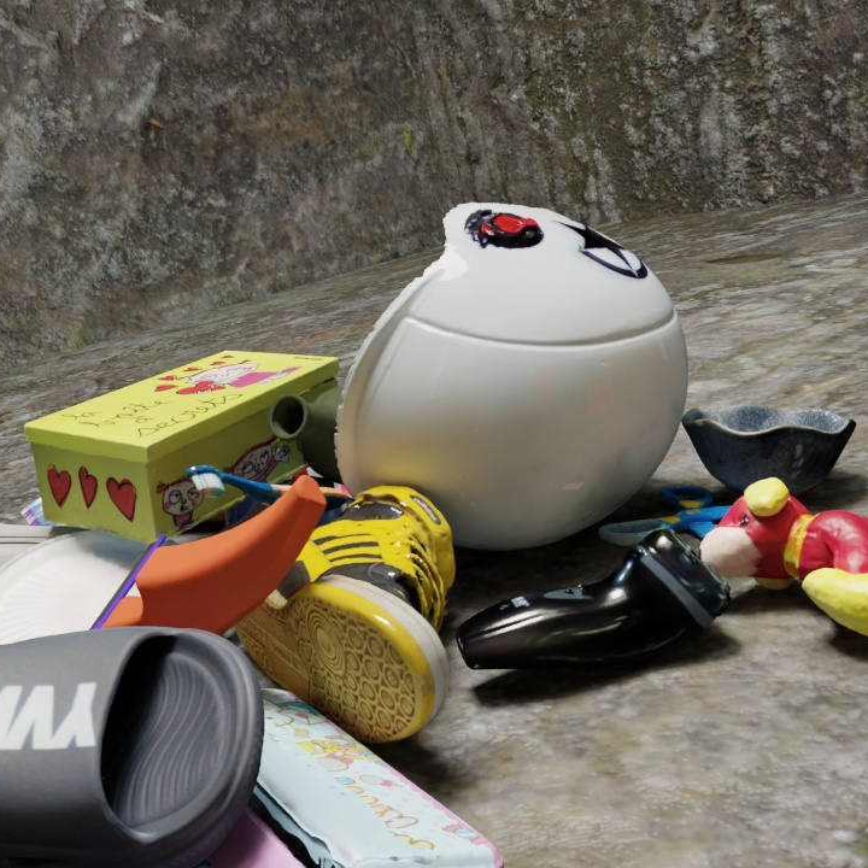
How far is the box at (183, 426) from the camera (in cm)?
81.8
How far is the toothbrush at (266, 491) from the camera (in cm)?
63.9
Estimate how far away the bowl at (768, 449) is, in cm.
75.1
